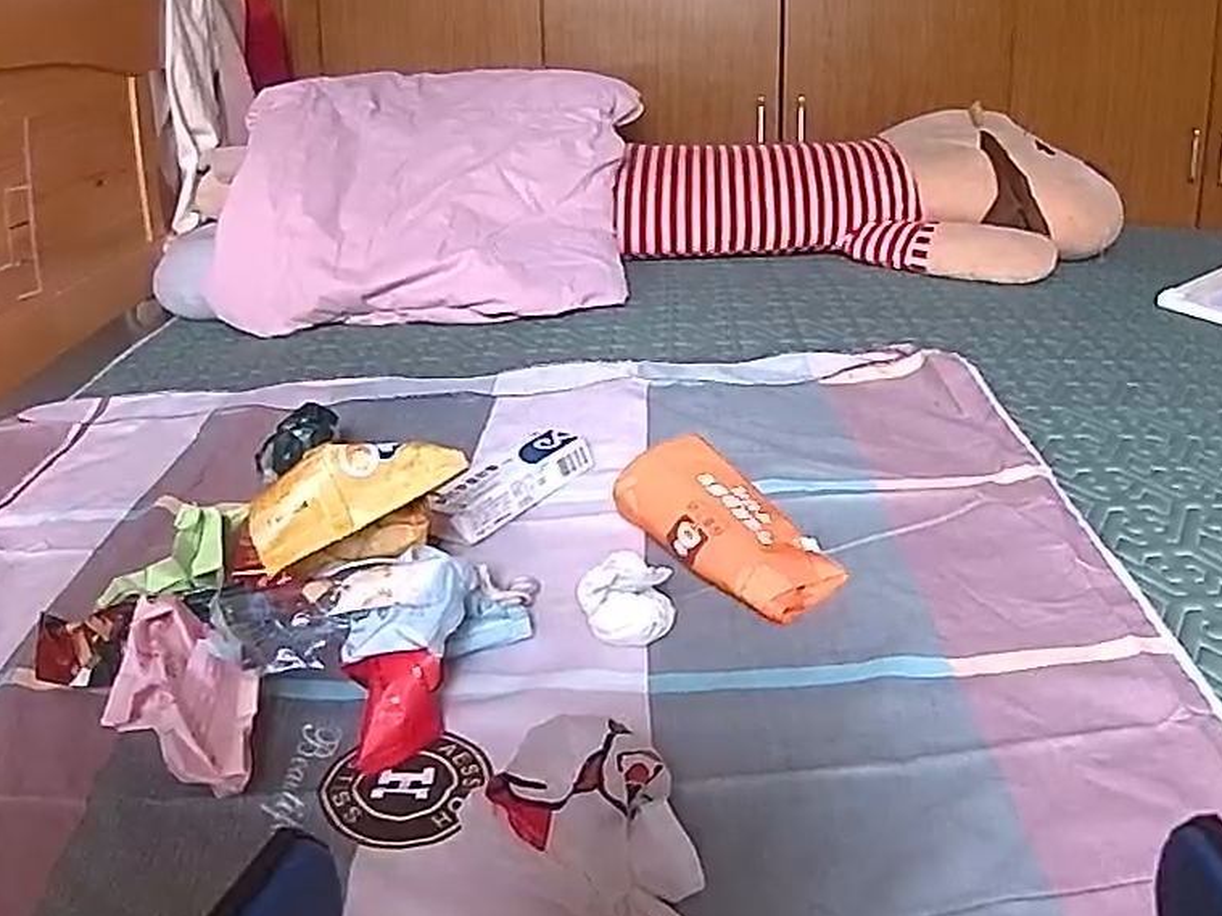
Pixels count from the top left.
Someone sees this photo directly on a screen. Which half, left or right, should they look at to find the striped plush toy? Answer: right
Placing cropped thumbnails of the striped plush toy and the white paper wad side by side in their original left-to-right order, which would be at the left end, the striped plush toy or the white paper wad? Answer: the white paper wad
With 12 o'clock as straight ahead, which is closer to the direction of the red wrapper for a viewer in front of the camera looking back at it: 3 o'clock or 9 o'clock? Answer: 3 o'clock
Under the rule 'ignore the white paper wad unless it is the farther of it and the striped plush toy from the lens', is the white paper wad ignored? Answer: yes
